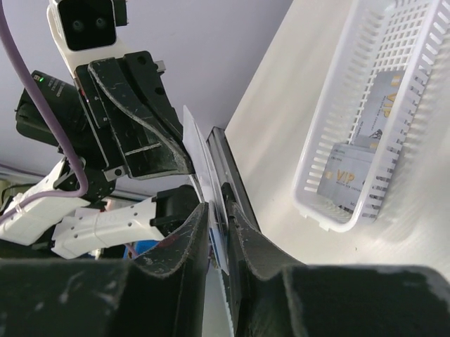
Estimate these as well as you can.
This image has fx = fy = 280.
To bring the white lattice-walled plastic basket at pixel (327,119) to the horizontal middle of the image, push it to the left.
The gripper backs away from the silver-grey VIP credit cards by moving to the left.
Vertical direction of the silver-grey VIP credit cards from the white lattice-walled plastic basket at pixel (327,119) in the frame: down
